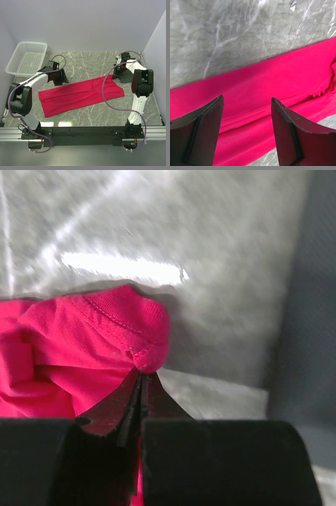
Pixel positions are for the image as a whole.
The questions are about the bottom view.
Can you tell me whether point (209,298) or the dark slab near (335,310) is closer to the camera? The dark slab near (335,310).
Length of the straight line joining point (323,230) and point (312,184)? 0.016 m.
Looking at this photo, what's the depth of the t-shirt near (99,321)? 0.137 m.
What is the depth value of point (312,184)? 0.090 m.
Could you estimate how far point (291,216) is from the camera? 0.098 m.
Give me the range from the camera to point (123,219). 0.117 m.
closer one? point (320,360) / point (323,230) Point (323,230).
the camera and point (245,267) more than 0.06 m apart? Yes.
